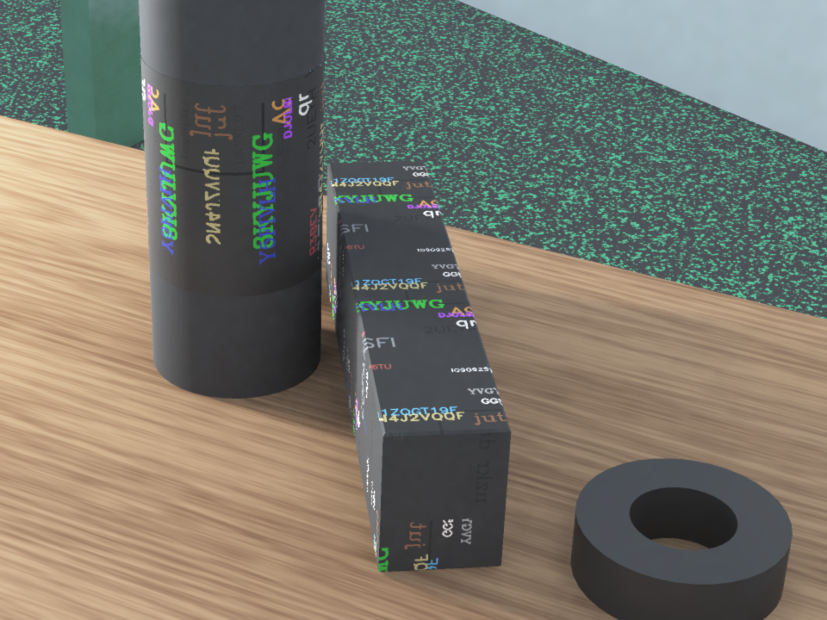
Estimate the distance between the camera and the box at (x=414, y=373). (in centimetres) No need to be exact. Leave out the unit. 53
the depth at the spot at (x=60, y=461)? (in centimetres) No need to be exact. Leave out the unit. 57
Any idea how far the box at (x=414, y=373) is from the spot at (x=60, y=461)? (in centimetres) No need to be exact. Leave out the unit. 12
What's the distance to the spot at (x=270, y=560) from the camera position? (in centimetres) No need to be exact. Leave out the unit. 53
Is the spot at (x=719, y=486) at a shallower depth than the spot at (x=525, y=21)? Yes
If I'm looking through this camera, how far away is the spot at (x=767, y=557)? (in centimetres) No need to be exact. Leave out the unit. 51
Along the viewing direction, how far away is the spot at (x=245, y=28)? (in centimetres) No need to be exact. Leave out the unit. 55
Please tell me the depth of the spot at (x=148, y=426) as seen from the camera. (in centimetres) No need to be exact. Leave out the unit. 59
